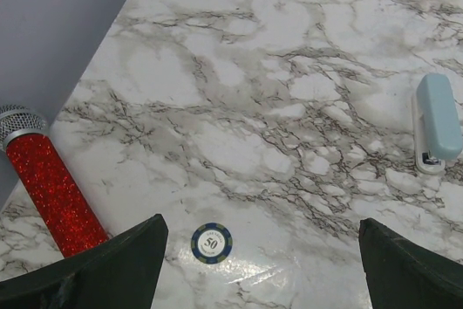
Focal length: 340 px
the blue stapler size along longest axis: 10.6 cm
the blue stapler grasp width: 5.0 cm
gripper opening for the poker chip: 4.0 cm
the poker chip seen at (213, 241) to the blue stapler seen at (437, 132) dist: 24.2 cm
